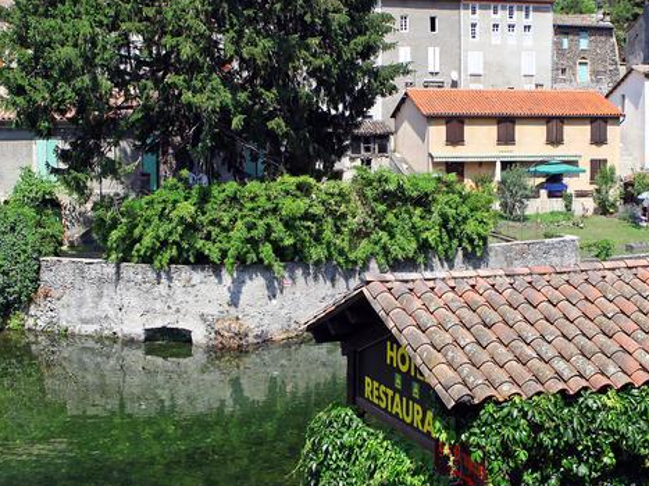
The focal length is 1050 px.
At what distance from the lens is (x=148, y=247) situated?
3026cm

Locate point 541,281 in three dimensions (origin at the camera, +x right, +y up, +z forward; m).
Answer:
(2.31, -0.41, 11.12)

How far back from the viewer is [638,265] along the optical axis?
11.7 m

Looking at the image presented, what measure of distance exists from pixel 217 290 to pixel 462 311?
2047 centimetres

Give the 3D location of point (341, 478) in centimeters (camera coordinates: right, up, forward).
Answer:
(20, -270, 1221)

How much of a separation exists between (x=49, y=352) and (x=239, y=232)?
6.27m

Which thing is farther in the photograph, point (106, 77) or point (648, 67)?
point (648, 67)

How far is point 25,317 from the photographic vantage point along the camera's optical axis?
32051 mm

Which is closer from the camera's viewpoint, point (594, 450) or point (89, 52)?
point (594, 450)

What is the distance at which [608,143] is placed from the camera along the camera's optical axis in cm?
4690

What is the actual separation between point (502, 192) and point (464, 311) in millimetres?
32837

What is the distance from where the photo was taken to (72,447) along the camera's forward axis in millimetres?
21525

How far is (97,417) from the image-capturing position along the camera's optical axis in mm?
23658

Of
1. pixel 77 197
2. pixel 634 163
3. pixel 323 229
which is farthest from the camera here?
pixel 634 163

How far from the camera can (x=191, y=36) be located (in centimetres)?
2979

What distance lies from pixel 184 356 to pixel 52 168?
861 cm

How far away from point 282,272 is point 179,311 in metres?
3.21

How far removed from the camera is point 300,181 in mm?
30530

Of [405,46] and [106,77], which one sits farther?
[405,46]

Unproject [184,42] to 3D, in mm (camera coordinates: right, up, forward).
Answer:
(-3915, 5619, 29418)

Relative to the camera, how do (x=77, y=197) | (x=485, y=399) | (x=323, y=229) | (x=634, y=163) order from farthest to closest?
(x=634, y=163) > (x=77, y=197) > (x=323, y=229) > (x=485, y=399)

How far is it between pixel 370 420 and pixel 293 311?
59.9 feet

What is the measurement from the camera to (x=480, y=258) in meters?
31.9
